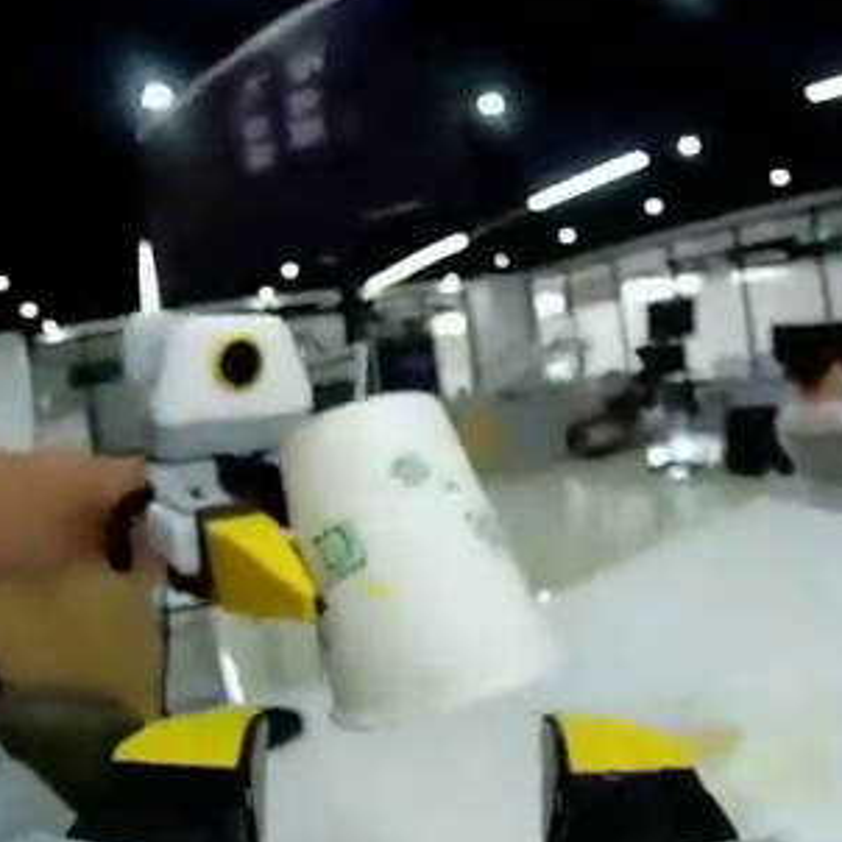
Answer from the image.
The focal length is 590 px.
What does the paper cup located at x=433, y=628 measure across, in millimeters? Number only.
49
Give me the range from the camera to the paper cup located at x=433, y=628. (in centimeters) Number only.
13.9
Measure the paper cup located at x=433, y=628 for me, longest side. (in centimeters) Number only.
8.2
